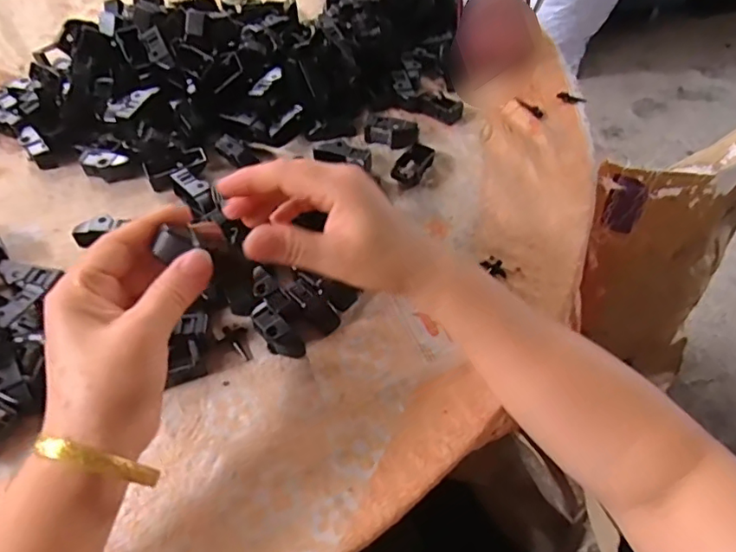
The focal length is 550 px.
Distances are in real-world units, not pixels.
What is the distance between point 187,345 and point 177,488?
0.286ft

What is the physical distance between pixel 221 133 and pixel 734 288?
1233 millimetres

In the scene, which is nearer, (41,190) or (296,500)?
(296,500)

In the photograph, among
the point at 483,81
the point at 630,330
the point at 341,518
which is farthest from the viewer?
the point at 630,330

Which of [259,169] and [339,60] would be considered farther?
[339,60]

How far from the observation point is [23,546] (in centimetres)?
22.8

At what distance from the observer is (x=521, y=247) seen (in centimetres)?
43.6

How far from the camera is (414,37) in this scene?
0.579 metres

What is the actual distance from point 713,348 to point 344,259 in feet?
3.942

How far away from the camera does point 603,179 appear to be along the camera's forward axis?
2.424ft

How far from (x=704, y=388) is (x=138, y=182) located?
3.555ft

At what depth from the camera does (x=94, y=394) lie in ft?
0.776

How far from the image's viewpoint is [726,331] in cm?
121.1

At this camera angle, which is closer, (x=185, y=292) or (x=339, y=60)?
(x=185, y=292)

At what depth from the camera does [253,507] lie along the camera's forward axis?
31.3 centimetres

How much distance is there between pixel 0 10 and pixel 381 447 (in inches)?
25.72

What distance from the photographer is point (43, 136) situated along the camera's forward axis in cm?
47.7

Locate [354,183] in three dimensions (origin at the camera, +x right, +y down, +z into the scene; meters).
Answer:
(-0.008, -0.052, 0.308)

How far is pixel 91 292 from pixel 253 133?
275 mm

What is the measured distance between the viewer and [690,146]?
1395 millimetres

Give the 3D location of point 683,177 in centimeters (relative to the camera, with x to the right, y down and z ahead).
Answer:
(39.8, -12.4, 69.3)

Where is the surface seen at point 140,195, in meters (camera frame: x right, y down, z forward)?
(-0.189, -0.067, 0.457)

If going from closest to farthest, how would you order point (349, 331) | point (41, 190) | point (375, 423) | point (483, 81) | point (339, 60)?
point (375, 423), point (349, 331), point (41, 190), point (339, 60), point (483, 81)
